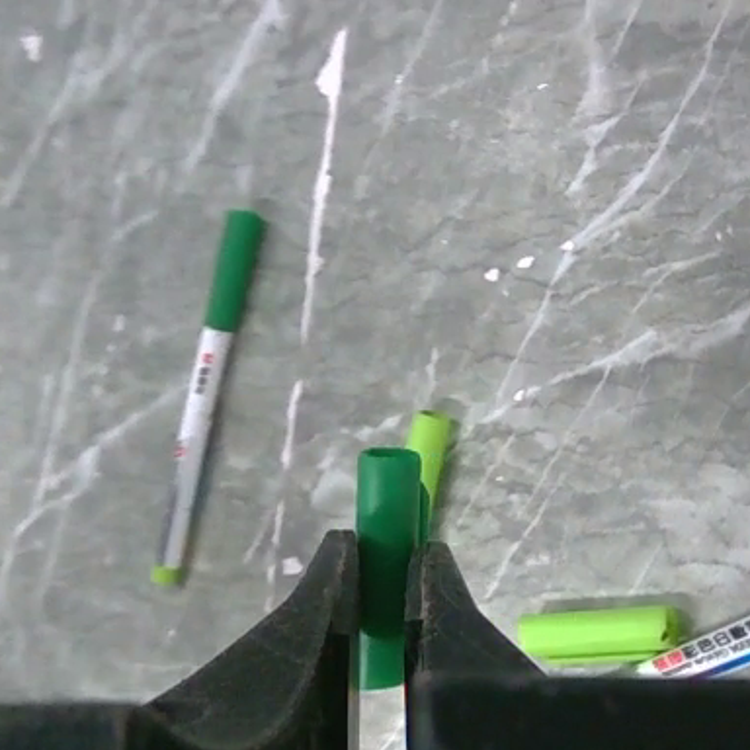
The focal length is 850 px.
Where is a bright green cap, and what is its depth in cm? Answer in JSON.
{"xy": [573, 637], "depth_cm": 22.3}
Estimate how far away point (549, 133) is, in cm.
23.0
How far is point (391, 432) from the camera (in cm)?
26.6
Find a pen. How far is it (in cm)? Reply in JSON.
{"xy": [247, 227], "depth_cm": 28.6}
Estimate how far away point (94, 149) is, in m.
0.345
